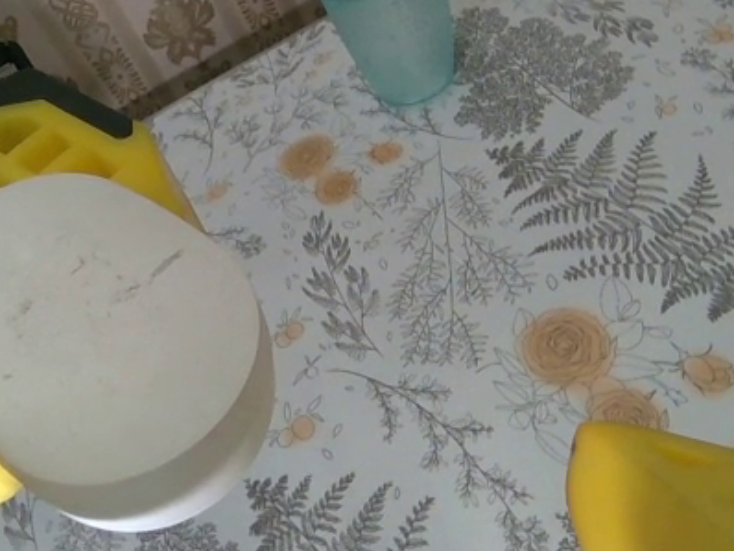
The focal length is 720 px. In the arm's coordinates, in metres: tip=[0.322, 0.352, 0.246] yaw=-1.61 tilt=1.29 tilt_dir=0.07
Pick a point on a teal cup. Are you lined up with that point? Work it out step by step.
Teal cup: at (386, 15)
Where the gripper would land if it went straight down: (280, 461)
Gap right in the picture ≈ 0.023 m
Gap up in the picture ≈ 0.332 m
Picture right, in the arm's axes = (cos(yaw), sin(yaw)) = (cos(-1.61), sin(-1.61)) = (-0.039, -0.999)
Picture up, in the arm's axes = (-sin(yaw), cos(yaw)) = (0.999, -0.039)
Move = gap right * picture right + gap up * picture up = 0.023 * (-0.039, -0.999) + 0.332 * (0.999, -0.039) = (0.331, -0.036) m
New position = tip + move = (0.322, 0.352) + (0.331, -0.036) = (0.653, 0.316) m
Distance to move = sqrt(0.331^2 + (-0.036)^2) = 0.333 m
Lined up (within 0.02 m)? 0.333 >= 0.02, so no
